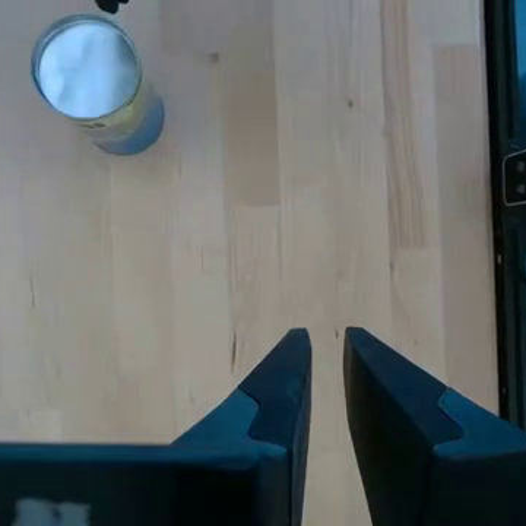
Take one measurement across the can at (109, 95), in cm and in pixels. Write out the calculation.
True size ≈ 10.5 cm
Edges: (51, 26), (150, 144)
Size in the image = √((150 - 51)² + (144 - 26)²) = 154 px
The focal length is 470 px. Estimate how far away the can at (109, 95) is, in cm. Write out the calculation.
Distance = focal length × true size / size in the image = 470 × 10.5 / 154 = 32.0 cm
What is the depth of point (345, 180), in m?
0.41
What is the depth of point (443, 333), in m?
0.42
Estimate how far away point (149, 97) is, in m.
0.34
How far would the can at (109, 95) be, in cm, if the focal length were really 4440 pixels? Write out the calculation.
Distance = focal length × true size / size in the image = 4440 × 10.5 / 154 = 302.7 cm
